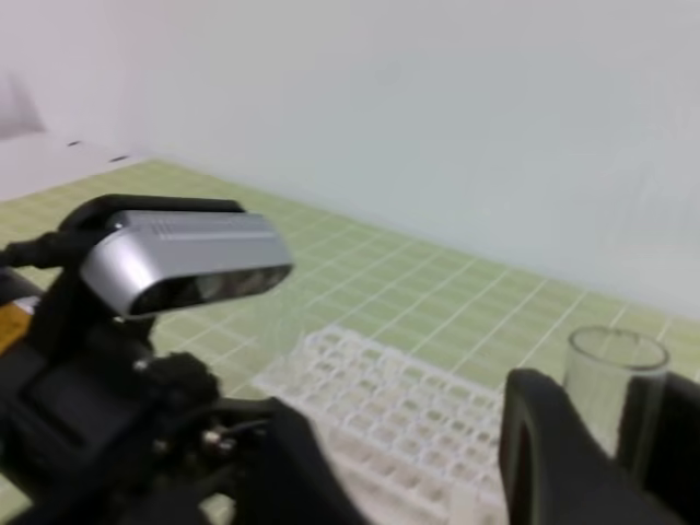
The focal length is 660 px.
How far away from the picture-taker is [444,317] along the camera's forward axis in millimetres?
726

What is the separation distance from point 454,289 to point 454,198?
5.76 inches

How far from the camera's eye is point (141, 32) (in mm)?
1105

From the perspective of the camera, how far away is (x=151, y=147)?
47.26 inches

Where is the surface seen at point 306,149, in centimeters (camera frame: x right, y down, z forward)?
(-4.7, -19.6, 98.7)

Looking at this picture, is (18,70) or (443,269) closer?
(443,269)

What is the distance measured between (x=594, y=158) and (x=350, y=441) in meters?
0.47

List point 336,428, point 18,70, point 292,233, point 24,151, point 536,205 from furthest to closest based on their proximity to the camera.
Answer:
point 18,70, point 24,151, point 292,233, point 536,205, point 336,428

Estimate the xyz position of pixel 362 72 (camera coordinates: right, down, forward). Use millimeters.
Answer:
(32, -276, 883)

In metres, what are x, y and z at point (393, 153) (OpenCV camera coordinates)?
(0.074, -0.173, 0.902)

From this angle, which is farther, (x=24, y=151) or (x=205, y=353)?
(x=24, y=151)

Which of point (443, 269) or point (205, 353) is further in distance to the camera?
point (443, 269)

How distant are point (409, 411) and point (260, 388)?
119mm

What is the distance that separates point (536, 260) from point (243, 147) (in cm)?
49.8

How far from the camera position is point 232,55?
100.6cm

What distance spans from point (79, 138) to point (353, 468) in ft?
3.56

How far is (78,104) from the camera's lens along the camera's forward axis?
1.28 metres

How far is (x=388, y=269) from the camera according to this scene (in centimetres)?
82.9

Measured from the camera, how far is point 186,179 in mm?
1104

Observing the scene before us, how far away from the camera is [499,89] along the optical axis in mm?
782

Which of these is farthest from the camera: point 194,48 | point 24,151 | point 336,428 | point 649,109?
point 24,151

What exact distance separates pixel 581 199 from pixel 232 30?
0.56 metres

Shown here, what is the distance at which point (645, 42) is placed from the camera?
0.67m
